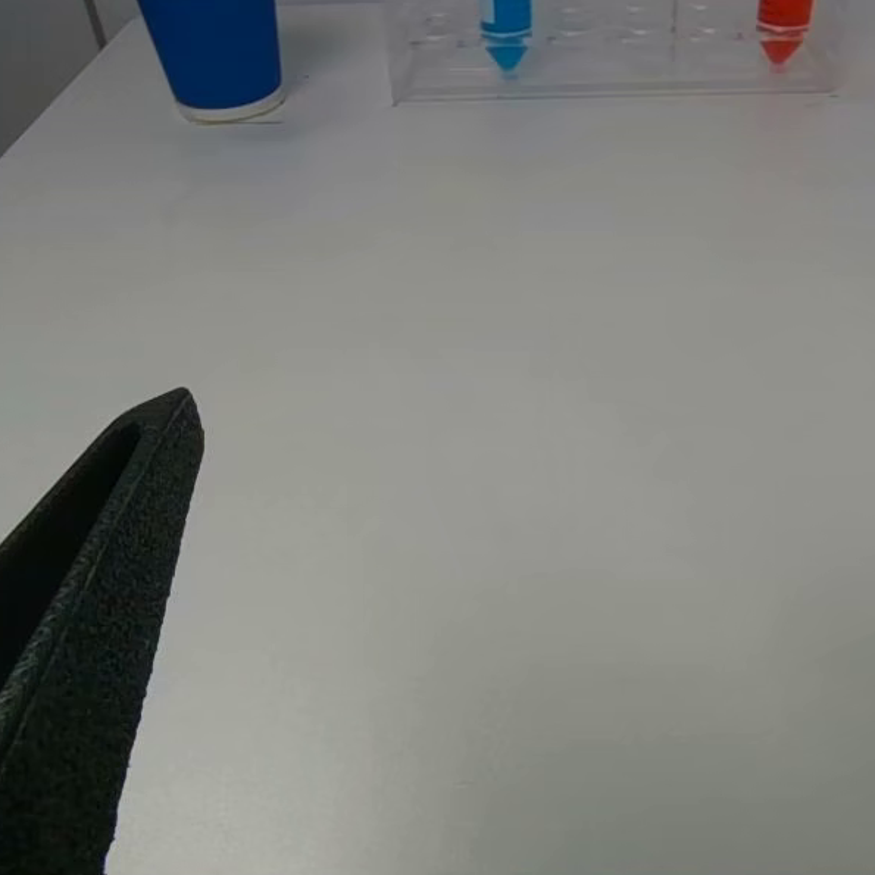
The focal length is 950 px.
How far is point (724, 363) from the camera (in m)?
0.336
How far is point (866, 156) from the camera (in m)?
0.447
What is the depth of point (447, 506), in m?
0.290
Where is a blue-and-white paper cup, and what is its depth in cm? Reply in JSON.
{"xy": [222, 55], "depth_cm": 47.8}
